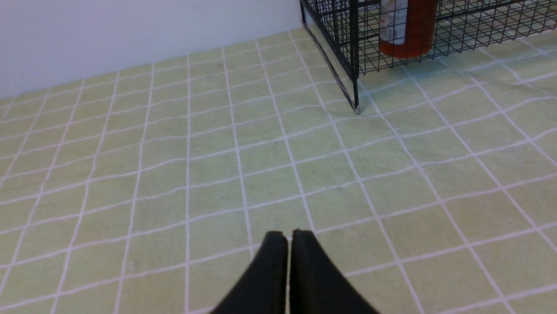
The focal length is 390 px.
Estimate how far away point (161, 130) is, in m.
0.42
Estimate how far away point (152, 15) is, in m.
0.51
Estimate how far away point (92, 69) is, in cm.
53.7
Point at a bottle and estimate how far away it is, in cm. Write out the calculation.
Pixel: (407, 18)
Opposite edges: (380, 29), (434, 29)
Span in pixels = 434 − 380 = 54 px
Physical span ≈ 4.9 cm
Depth = focal length × physical span / span in pixels = 390 × 4.9 / 54 = 35.4 cm
